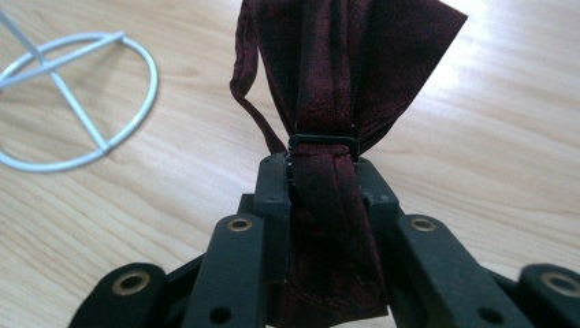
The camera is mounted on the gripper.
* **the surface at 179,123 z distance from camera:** 22.9cm
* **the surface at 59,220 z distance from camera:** 19.7cm
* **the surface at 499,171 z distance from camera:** 20.7cm
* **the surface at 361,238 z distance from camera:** 7.3cm
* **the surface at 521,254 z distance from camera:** 18.2cm
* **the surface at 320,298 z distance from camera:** 7.6cm
